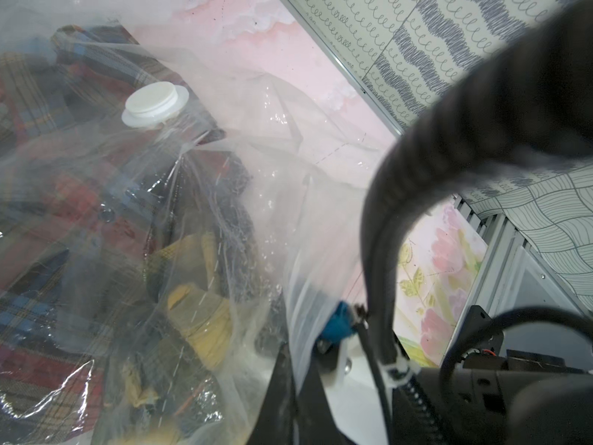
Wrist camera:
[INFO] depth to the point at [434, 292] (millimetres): 406
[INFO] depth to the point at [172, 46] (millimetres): 345
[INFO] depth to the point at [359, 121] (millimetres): 438
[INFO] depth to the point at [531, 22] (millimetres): 327
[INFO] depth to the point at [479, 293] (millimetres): 438
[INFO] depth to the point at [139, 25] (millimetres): 335
